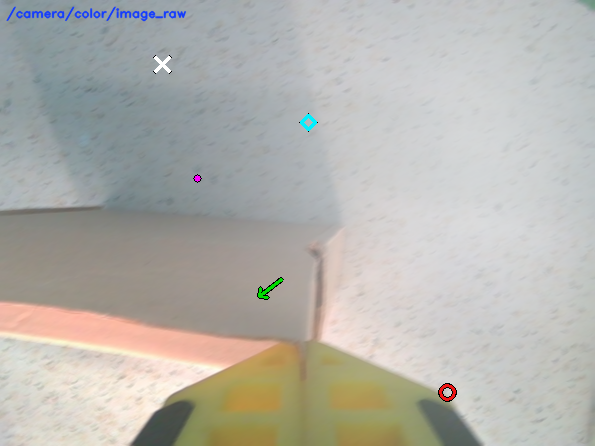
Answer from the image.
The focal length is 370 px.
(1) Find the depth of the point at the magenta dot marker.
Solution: 222 mm
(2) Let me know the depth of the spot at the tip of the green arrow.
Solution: 120 mm
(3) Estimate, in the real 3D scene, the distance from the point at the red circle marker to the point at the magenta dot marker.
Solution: 190 mm
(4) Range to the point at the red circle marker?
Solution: 201 mm
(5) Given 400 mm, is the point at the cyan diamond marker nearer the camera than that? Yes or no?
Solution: yes
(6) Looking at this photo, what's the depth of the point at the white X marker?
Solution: 224 mm
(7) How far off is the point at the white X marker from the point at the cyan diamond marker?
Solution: 100 mm
